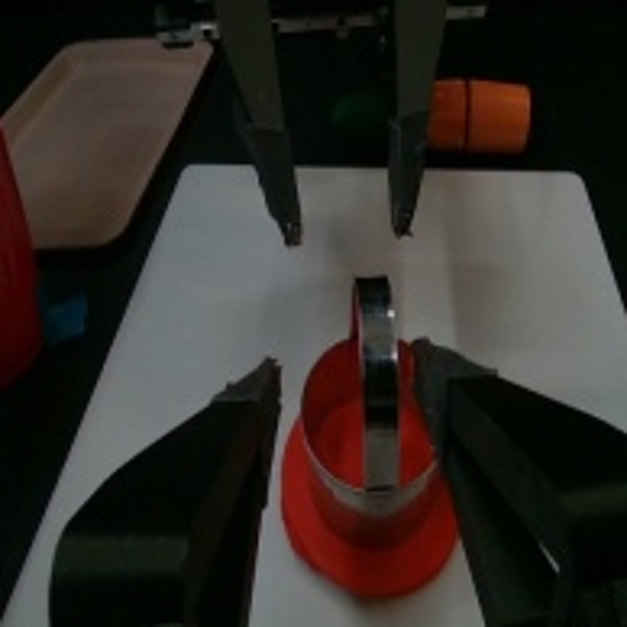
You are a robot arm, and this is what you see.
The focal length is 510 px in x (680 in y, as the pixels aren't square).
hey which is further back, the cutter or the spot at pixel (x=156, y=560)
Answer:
The cutter is the more distant one.
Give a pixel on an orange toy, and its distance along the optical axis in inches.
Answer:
(x=479, y=111), 12.5 in
